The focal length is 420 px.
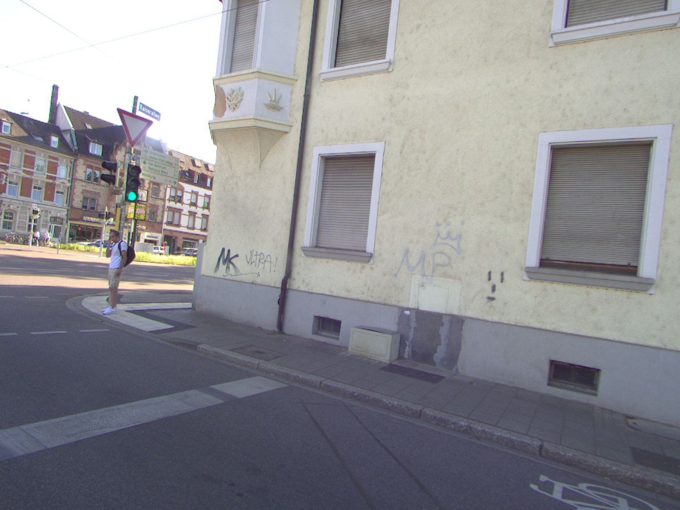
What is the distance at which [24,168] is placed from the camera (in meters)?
49.0

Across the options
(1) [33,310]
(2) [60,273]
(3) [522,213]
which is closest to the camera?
(3) [522,213]

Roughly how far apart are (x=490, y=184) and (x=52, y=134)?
63470 millimetres

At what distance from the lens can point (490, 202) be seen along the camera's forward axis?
6525 mm

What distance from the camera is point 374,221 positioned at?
7.47m

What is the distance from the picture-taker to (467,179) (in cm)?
671

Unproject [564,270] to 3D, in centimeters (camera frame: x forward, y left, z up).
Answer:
(606, -322, -21)

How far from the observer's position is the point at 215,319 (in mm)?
9045

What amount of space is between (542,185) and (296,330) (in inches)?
190

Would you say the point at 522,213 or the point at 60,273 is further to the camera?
the point at 60,273

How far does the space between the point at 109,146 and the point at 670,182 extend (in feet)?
216

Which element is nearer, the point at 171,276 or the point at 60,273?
the point at 60,273

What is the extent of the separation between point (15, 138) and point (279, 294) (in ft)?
181

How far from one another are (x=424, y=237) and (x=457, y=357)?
192 cm

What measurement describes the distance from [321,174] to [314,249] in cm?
145

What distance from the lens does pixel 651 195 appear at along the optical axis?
5.51 metres

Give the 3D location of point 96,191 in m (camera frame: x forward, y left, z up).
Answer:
(56.34, 32.87, 8.16)

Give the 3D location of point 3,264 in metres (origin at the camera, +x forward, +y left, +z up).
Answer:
(16.40, 13.32, -0.36)

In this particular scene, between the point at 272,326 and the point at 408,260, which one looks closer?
the point at 408,260

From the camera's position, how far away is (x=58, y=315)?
25.9 feet

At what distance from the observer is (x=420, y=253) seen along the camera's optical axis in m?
7.04

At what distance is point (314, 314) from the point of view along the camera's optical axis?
7.90m

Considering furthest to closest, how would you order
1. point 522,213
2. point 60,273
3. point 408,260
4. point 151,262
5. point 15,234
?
point 15,234, point 151,262, point 60,273, point 408,260, point 522,213
